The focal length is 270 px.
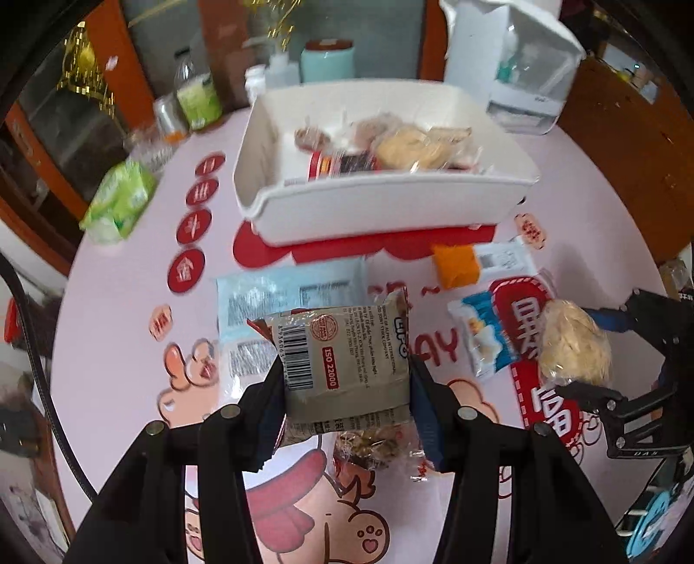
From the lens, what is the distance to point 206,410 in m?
0.206

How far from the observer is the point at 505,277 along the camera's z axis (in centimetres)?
24.9

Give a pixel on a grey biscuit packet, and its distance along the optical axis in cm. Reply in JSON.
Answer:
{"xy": [347, 361], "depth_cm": 10.1}

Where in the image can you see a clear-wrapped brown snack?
(373,447)

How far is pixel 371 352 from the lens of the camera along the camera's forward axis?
4.02 inches

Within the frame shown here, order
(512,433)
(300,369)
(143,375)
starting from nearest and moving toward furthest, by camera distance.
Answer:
(512,433) → (300,369) → (143,375)

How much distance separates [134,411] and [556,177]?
0.720 metres

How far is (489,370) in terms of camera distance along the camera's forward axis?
20.3 cm

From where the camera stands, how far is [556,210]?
302 millimetres

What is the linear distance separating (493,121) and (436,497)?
16.66 inches

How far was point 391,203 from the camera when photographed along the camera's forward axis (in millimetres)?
232

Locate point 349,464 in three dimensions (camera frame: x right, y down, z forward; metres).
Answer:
(0.004, 0.140, 0.187)

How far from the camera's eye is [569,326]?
12.3cm

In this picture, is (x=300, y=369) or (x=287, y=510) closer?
(x=300, y=369)

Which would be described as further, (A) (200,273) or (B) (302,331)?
(A) (200,273)

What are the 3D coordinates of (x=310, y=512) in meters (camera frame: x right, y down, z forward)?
(-0.029, 0.184, 0.168)

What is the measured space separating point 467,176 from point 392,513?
0.299 meters

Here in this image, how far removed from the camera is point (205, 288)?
260mm

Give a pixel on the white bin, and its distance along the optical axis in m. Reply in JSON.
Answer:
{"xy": [391, 218], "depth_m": 0.254}

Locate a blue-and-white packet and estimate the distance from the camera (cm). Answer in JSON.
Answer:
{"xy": [482, 335], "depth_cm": 20.9}

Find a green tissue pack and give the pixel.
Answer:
(119, 201)

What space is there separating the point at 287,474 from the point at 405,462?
0.326ft

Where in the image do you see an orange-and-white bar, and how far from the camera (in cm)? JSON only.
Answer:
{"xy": [477, 260], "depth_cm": 24.2}
